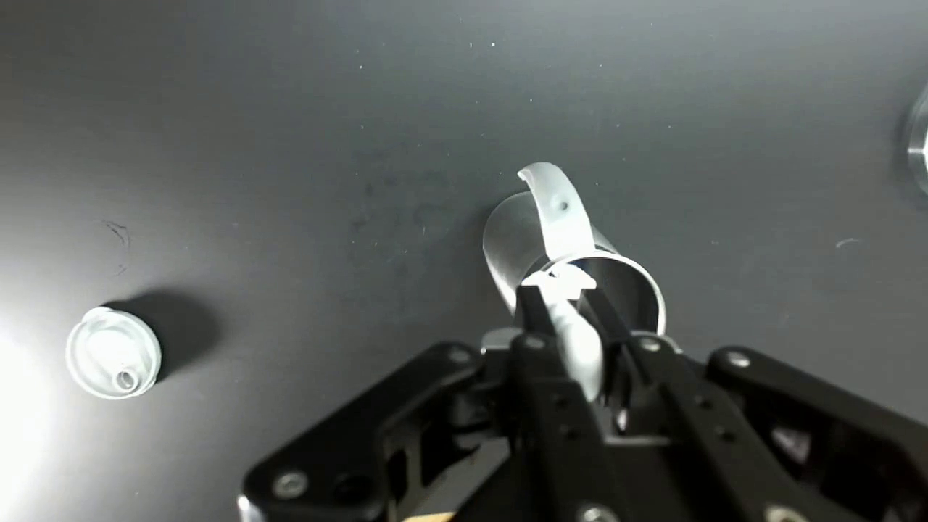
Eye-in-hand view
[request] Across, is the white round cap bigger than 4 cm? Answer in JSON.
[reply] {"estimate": true}
